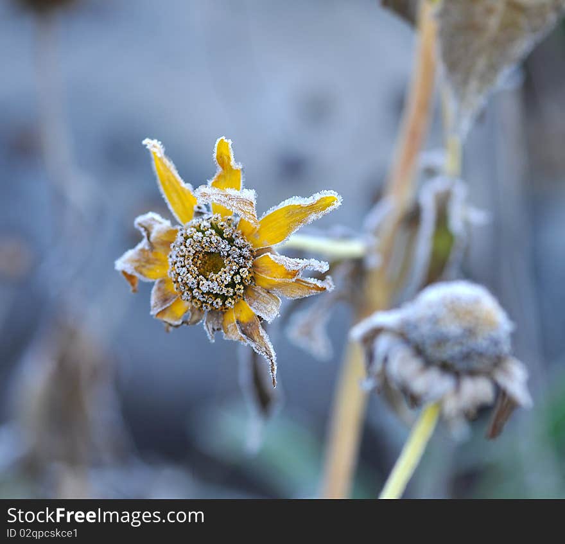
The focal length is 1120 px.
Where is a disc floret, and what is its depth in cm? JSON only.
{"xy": [211, 263], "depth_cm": 23.3}
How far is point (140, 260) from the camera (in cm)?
24.0
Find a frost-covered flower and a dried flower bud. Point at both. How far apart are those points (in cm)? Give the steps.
Frost-covered flower: at (223, 253), depth ~ 23.4 cm
Dried flower bud: at (446, 350), depth ~ 26.0 cm
Difference in the image plane ~ 5.5 cm
Depth difference = 26.0 - 23.4 = 2.6 cm
Straight-line distance = sqrt(difference in the image plane**2 + depth difference**2) = sqrt(5.5**2 + 2.6**2) = 6.1 cm
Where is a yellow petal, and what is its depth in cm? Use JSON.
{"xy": [293, 218], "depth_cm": 22.3}
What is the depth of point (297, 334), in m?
0.295
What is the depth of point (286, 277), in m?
0.226
